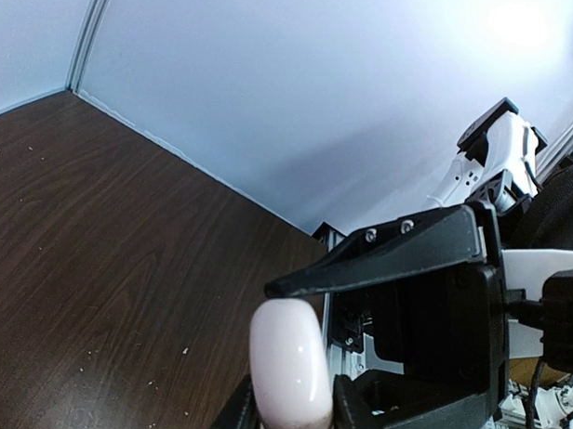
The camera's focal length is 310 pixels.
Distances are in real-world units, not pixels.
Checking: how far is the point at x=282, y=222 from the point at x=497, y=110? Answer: 44.6 cm
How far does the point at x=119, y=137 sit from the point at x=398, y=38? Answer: 56.5 cm
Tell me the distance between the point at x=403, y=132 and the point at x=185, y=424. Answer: 60.3 cm
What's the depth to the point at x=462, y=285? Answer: 11.5 cm
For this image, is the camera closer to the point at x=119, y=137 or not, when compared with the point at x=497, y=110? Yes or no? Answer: no
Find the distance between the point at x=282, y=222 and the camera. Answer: 63.9 cm
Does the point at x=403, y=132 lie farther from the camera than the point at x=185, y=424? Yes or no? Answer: yes
